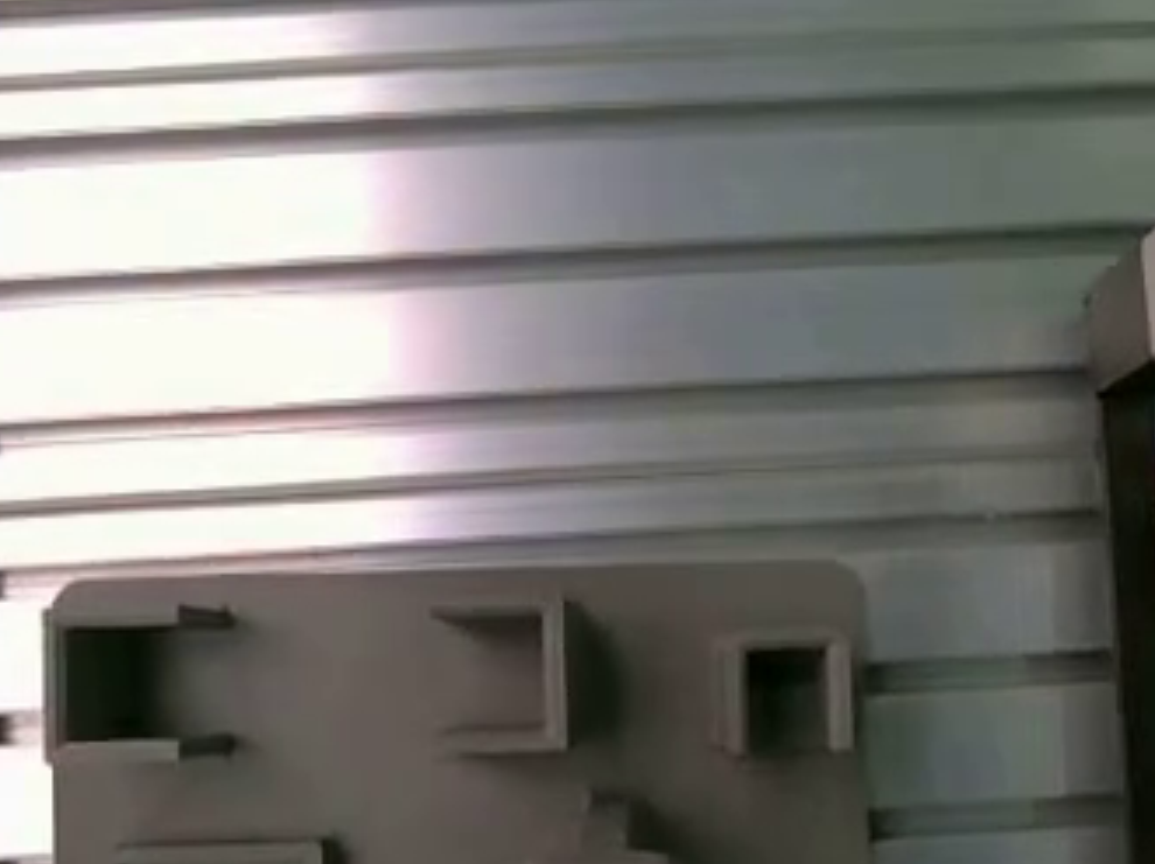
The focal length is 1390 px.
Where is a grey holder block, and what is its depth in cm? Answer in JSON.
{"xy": [782, 680], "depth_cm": 36.4}
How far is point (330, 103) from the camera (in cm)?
38.5
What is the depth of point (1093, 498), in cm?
38.6
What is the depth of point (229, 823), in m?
0.373
